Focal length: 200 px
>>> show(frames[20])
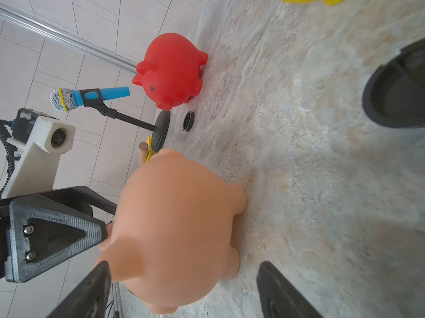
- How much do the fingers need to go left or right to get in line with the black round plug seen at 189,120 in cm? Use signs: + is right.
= 0.7
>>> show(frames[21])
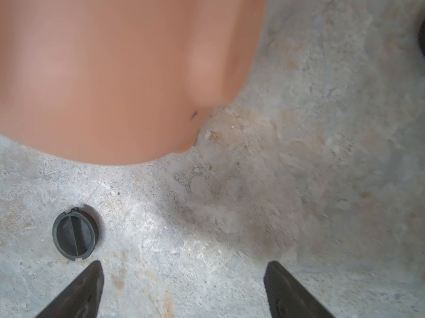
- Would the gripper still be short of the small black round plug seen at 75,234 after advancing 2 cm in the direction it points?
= Yep
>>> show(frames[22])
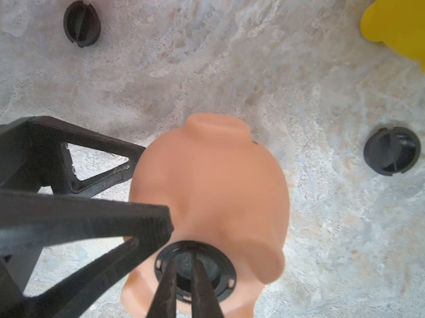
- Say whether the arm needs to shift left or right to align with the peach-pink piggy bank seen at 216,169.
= right
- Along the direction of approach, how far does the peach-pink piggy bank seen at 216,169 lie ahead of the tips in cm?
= 2.2
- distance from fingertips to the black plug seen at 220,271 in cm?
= 1.8
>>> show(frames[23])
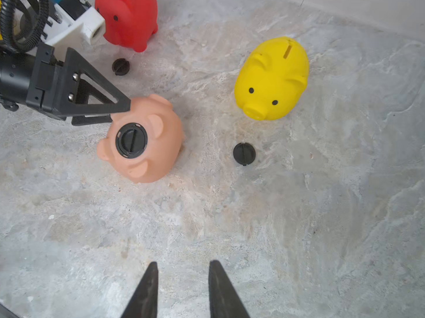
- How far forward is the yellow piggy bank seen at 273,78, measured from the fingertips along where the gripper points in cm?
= 22.2
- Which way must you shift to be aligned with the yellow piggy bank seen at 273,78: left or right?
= right
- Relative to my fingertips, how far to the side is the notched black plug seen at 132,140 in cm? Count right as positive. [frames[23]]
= -6.9
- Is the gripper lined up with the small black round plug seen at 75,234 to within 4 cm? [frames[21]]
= Nope
